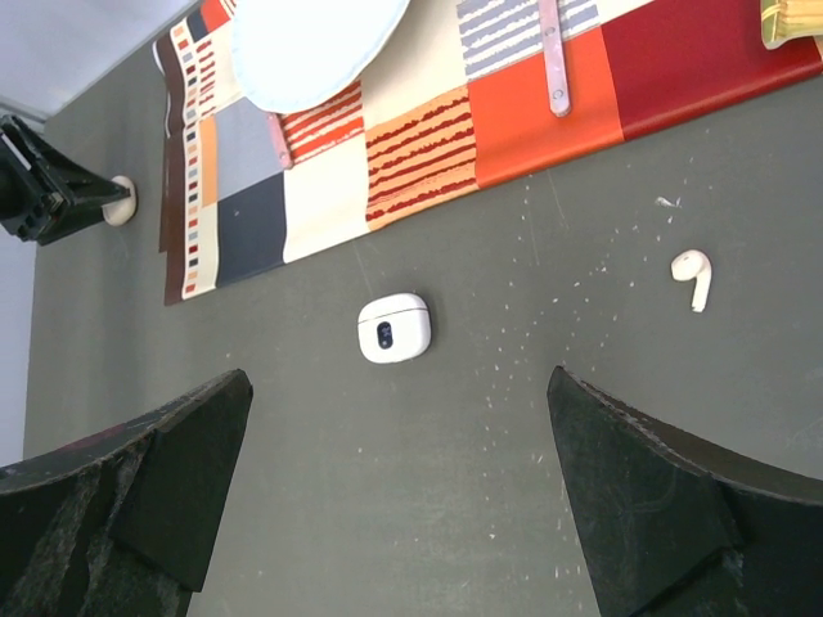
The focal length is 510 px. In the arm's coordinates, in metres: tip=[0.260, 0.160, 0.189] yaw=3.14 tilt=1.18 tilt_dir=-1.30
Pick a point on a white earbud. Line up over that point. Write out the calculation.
White earbud: pixel (689, 264)
Spot straight below the gripper: (566, 403)
Gap right in the image ~ 0.072 m
Gap up in the image ~ 0.068 m
Image right, in the arm's axes = (cos(yaw), sin(yaw)) = (cos(3.14), sin(3.14)) = (-1.000, 0.002)
Image up, in the arm's axes = (-sin(yaw), cos(yaw)) = (-0.002, -1.000)
Move = gap right * image right + gap up * image up = 0.072 * (-1.000, 0.002) + 0.068 * (-0.002, -1.000) = (-0.072, -0.068) m
Goal = tip + move = (0.260, 0.160) + (-0.072, -0.068) = (0.188, 0.092) m
Distance to move = sqrt((-0.072)**2 + (-0.068)**2) = 0.099 m
Lined up before the move (within 0.02 m)? 0.099 >= 0.02, so no
